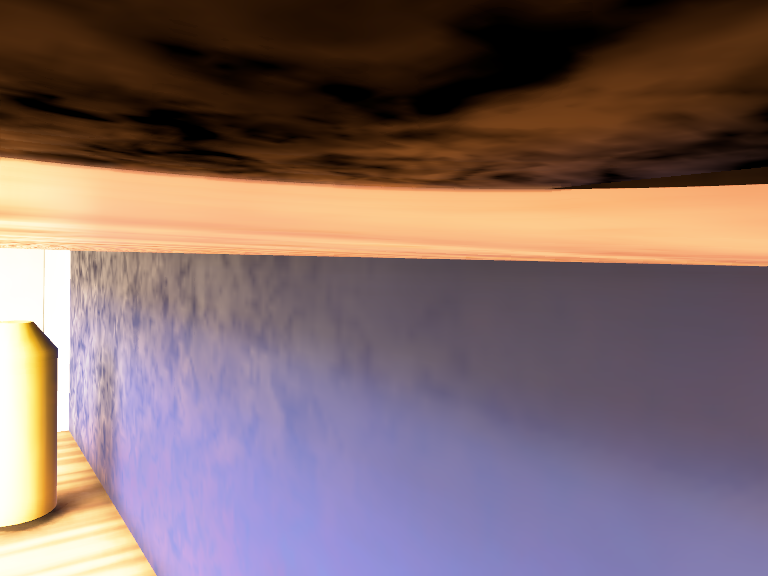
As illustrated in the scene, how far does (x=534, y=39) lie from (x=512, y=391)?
6.91 inches

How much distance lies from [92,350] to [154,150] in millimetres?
910

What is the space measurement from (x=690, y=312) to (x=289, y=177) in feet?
0.474

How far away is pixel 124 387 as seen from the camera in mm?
769

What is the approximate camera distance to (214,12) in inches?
2.77

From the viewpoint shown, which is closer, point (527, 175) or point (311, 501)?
point (527, 175)

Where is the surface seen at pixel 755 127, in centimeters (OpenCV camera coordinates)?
(7.7, -3.3, 11.6)

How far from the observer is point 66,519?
771 millimetres

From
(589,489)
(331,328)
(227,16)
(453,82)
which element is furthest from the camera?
(331,328)

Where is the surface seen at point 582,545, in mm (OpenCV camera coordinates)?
(73, 94, 204)

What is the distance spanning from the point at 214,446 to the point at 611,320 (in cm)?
40.2

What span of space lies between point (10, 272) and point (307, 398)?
8.151 feet

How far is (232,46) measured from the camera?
81 millimetres

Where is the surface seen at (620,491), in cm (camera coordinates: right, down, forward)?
(8.2, 7.0, 19.2)

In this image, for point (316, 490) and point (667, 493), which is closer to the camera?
point (667, 493)

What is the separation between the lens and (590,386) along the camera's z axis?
202mm

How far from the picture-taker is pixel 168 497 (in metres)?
0.607

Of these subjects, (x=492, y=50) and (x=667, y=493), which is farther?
(x=667, y=493)

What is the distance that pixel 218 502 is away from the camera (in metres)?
0.490

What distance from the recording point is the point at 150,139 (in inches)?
5.87

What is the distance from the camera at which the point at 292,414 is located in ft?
1.252

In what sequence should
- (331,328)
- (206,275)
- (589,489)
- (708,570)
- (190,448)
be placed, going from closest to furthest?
(708,570) → (589,489) → (331,328) → (206,275) → (190,448)

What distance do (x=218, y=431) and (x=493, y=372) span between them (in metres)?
0.330
